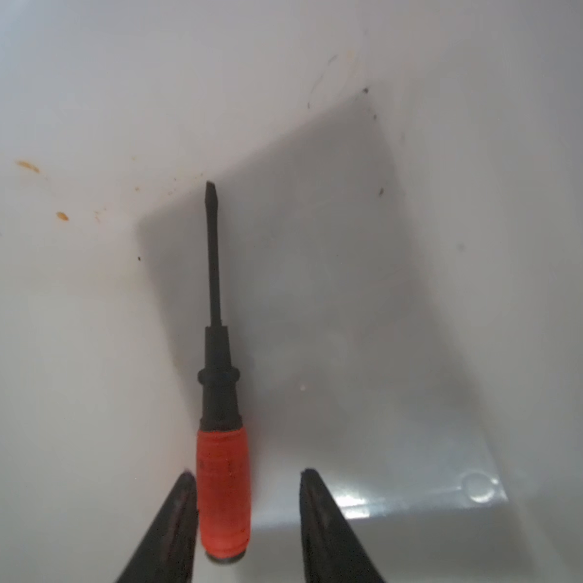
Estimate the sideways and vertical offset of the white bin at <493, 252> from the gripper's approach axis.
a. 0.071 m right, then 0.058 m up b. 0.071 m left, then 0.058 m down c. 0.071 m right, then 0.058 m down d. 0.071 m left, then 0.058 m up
a.

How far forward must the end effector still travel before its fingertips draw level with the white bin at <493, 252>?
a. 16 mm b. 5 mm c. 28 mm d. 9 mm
c.

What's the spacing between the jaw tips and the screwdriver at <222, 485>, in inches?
0.4 in

